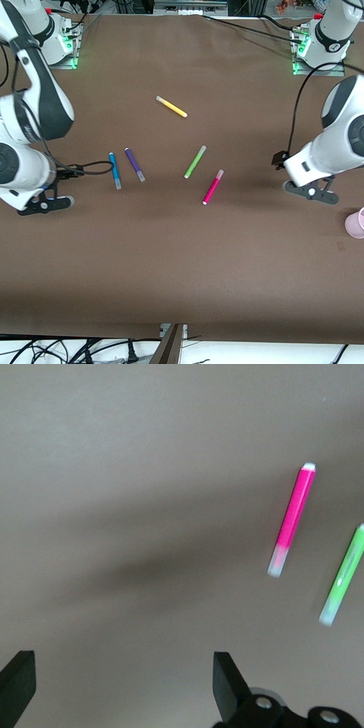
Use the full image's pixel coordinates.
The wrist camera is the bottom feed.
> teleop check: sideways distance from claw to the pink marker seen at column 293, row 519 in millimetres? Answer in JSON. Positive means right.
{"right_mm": 176}
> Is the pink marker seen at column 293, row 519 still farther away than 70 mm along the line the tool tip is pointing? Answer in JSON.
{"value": true}
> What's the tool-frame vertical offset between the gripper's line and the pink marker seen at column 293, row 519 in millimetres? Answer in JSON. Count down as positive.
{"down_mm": -75}
